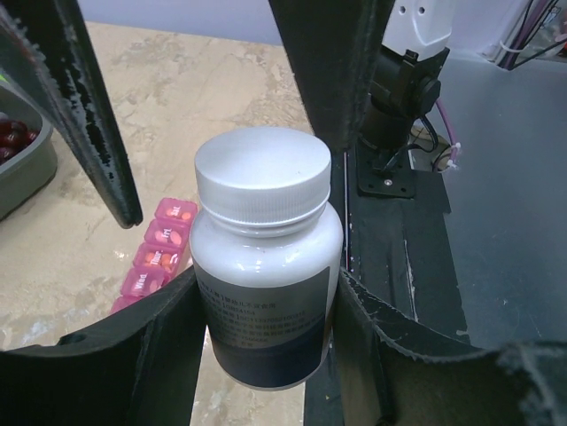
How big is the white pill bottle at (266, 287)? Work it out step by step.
True span ≈ 9.3 cm
Edges: (266, 127), (266, 389)
Span in the image = 389 - 127 = 262 px
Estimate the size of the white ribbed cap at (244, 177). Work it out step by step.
True span ≈ 3.5 cm
Edges: (197, 177), (330, 177)
Span in the image = 330 - 197 = 133 px
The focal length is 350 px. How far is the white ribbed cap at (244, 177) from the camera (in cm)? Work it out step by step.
Distance from the camera = focal length * true span / span in the image = 350 * 3.5 / 133 = 9.2 cm
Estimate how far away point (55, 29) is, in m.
0.06
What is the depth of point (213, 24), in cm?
63.7
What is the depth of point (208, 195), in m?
0.09
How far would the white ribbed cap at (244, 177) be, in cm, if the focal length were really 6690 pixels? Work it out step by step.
Distance from the camera = focal length * true span / span in the image = 6690 * 3.5 / 133 = 176.1 cm
